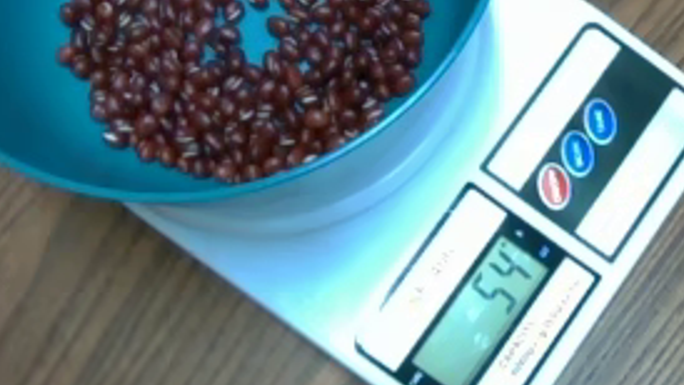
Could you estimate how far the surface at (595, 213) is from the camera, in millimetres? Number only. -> 268
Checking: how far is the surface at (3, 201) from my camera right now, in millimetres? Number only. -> 322
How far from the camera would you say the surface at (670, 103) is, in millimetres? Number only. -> 274
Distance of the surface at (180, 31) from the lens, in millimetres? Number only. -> 279
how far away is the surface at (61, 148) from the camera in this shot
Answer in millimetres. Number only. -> 249
